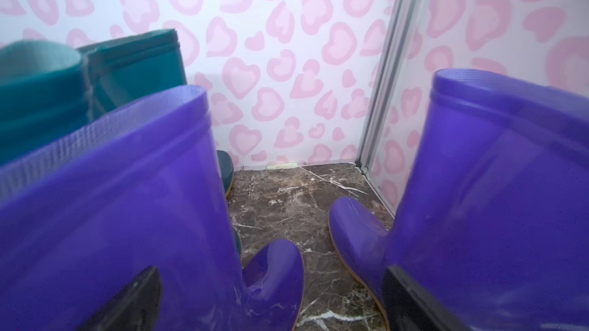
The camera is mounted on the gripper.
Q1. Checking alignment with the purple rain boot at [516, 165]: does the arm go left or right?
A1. Looks like right.

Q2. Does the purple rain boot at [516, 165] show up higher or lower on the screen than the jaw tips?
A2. In the frame, the purple rain boot at [516, 165] appears higher than the jaw tips.

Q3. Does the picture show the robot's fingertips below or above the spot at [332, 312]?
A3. In the picture, the robot's fingertips are above the spot at [332, 312].

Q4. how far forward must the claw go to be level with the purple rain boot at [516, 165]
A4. Approx. 6.5cm.

